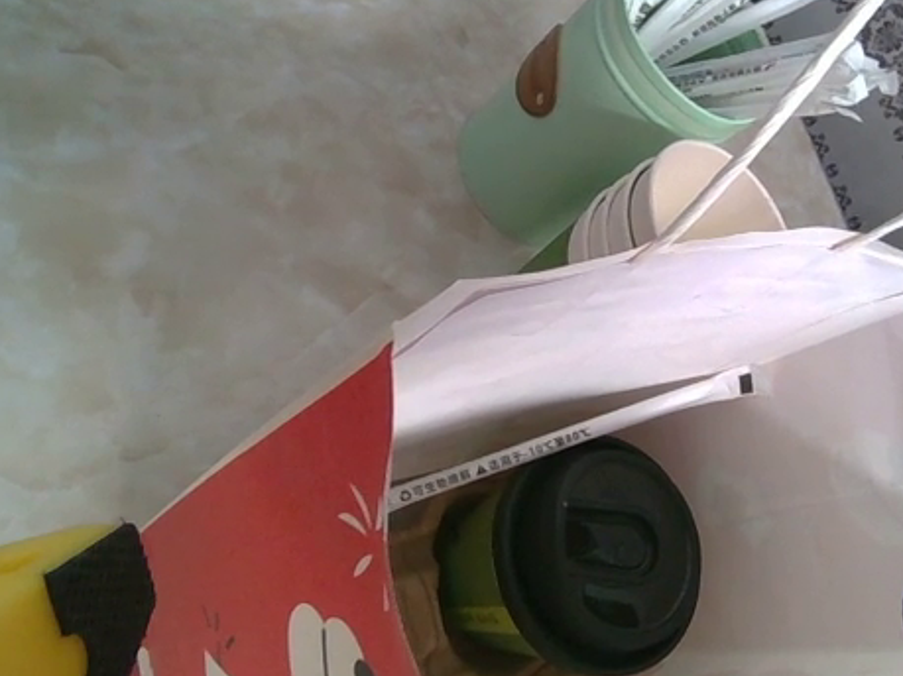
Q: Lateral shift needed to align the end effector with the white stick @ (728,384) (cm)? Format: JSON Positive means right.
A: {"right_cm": 8}
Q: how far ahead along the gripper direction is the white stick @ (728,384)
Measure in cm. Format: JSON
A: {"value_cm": 18}
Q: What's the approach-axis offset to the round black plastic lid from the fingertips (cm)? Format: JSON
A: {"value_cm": 14}
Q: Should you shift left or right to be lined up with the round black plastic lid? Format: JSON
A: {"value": "right"}
